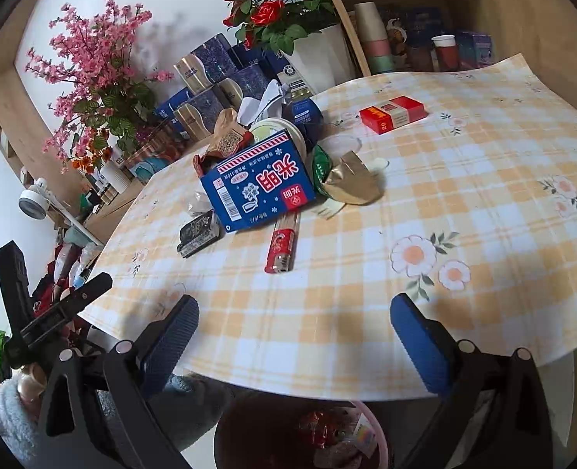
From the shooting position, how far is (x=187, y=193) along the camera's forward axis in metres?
0.457

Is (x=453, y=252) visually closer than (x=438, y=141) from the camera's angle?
Yes

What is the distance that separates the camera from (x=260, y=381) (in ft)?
0.530

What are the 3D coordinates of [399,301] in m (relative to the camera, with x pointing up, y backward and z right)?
(-0.031, -0.099, 0.051)

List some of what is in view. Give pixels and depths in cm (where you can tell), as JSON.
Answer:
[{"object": "red box", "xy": [391, 112], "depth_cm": 28.8}, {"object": "black packet", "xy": [200, 233], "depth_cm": 29.8}, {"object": "gold wrapper", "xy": [352, 182], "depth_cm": 21.9}, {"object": "red lighter", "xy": [282, 246], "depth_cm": 23.1}, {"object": "brown bin", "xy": [287, 444]}, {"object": "blue carton", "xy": [258, 185], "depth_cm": 24.8}]

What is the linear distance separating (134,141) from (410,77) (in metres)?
1.177

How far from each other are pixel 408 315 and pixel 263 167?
0.199 m

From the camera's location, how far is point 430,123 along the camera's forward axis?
0.273 metres

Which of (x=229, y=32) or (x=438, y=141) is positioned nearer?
(x=438, y=141)

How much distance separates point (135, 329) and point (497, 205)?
448mm

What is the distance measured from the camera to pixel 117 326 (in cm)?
28.7

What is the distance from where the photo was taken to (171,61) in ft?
2.513

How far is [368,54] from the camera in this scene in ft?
1.403

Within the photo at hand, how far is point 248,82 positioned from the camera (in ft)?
2.273

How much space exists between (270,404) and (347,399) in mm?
295

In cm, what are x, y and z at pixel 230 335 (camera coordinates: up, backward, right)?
(-9.2, -20.1, -5.4)

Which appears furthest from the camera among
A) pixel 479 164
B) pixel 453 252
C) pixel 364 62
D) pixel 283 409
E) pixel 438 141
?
pixel 364 62

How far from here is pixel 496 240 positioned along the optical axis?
5.59 inches
